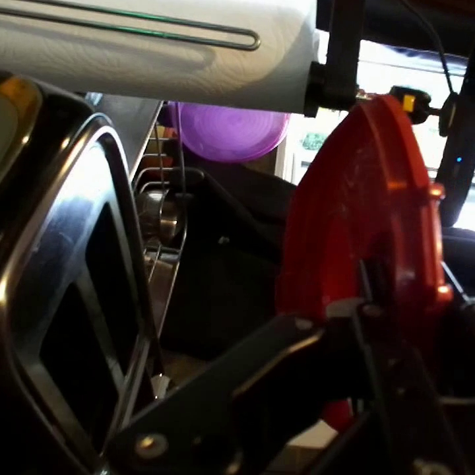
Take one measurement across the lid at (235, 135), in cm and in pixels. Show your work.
Real size ~ 14.8 cm
Endpoints: (180, 129), (281, 140)
Size in pixels = sqrt((281 - 180)**2 + (140 - 129)**2) = 102 px
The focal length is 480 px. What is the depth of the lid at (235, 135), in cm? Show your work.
Distance = focal length * real size / size in pixels = 480 * 14.8 / 102 = 69.6 cm
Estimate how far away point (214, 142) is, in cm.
70.7
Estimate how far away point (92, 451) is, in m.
0.257
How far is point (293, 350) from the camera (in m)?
0.109
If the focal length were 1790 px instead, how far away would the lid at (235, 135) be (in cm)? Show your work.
Distance = focal length * real size / size in pixels = 1790 * 14.8 / 102 = 259.7 cm
